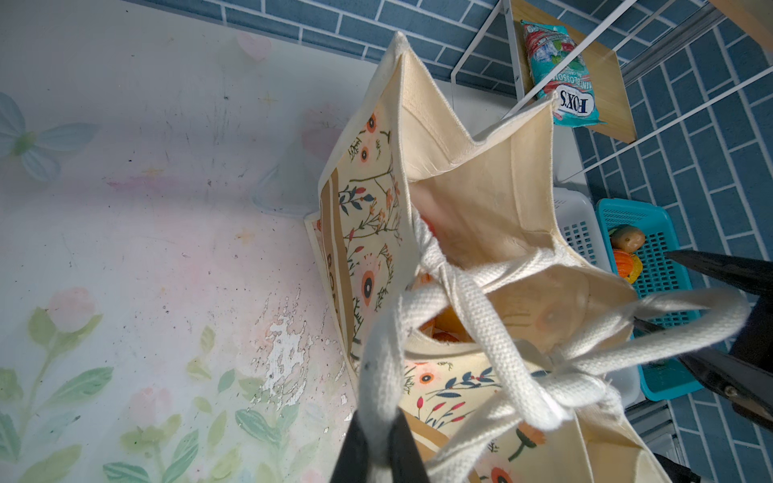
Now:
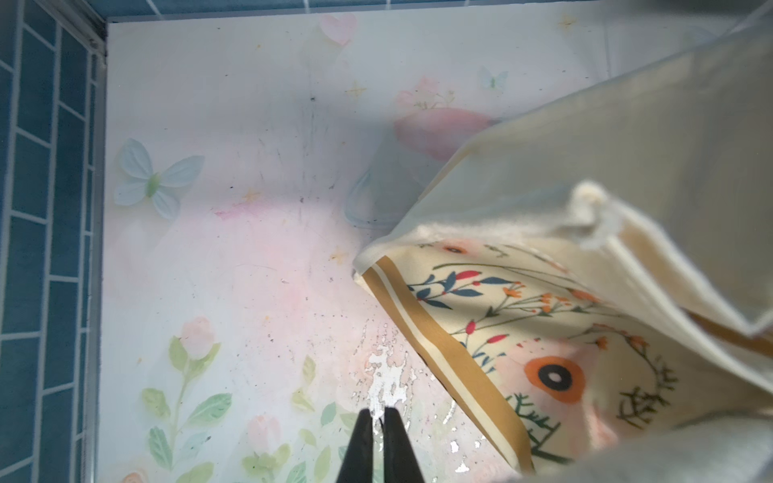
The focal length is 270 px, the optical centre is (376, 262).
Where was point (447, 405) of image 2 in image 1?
[339, 365]
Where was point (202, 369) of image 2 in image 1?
[75, 342]
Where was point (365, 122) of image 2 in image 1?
[276, 126]
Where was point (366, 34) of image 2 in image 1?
[280, 58]
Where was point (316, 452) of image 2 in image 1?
[210, 419]
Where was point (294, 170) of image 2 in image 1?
[202, 155]
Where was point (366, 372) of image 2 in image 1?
[267, 340]
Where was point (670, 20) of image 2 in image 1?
[486, 107]
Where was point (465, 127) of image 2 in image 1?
hidden
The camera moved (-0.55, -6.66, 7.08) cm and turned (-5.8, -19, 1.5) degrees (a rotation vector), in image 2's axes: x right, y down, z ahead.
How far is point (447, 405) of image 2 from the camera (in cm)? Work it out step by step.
In image 1: (339, 365)
Lens distortion: small, but non-square pixels can throw off triangulation
Depth by eye: about 33.4 cm
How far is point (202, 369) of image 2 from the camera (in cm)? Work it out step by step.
In image 1: (75, 342)
Lens distortion: small, but non-square pixels can throw off triangulation
Depth by eye: about 32.8 cm
